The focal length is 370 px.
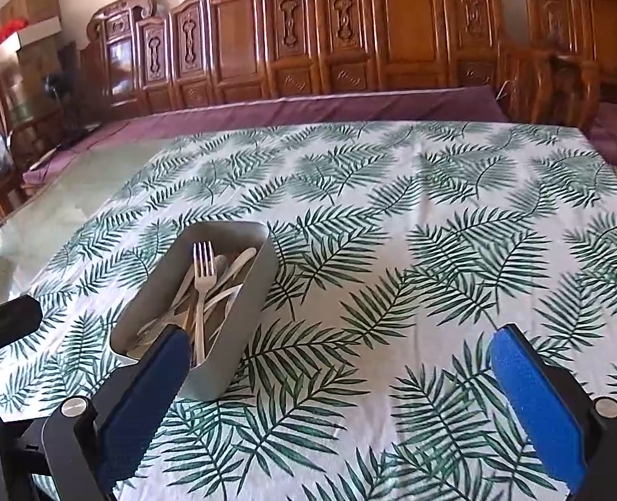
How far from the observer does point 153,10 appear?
1396 mm

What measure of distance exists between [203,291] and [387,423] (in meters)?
0.237

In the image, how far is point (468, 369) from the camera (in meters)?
0.298

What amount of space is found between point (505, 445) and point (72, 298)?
0.559 m

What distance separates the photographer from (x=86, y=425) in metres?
0.069

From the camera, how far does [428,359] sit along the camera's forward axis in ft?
1.037

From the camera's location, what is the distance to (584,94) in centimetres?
63.2

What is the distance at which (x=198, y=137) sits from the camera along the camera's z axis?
0.867m

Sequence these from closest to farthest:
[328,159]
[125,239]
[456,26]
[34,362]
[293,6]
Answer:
[34,362], [125,239], [328,159], [456,26], [293,6]

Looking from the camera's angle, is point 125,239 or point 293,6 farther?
point 293,6

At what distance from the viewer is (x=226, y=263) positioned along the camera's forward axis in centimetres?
44.8

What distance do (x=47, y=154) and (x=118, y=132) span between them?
424 mm

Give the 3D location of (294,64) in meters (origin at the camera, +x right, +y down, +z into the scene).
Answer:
(-0.067, -0.729, 1.338)

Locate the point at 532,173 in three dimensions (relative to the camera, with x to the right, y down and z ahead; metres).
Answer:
(0.361, -0.122, 0.513)

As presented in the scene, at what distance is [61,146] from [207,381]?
5.937ft

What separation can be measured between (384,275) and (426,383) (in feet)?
0.466

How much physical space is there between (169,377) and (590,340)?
364mm

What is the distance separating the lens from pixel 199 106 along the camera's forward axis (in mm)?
1547

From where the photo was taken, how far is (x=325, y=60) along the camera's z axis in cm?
129.2

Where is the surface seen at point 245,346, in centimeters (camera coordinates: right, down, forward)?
(-6.4, 9.6, 36.0)

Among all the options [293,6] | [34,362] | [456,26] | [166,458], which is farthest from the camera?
[293,6]

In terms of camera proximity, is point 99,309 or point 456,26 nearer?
point 99,309

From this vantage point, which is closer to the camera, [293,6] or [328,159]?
[328,159]
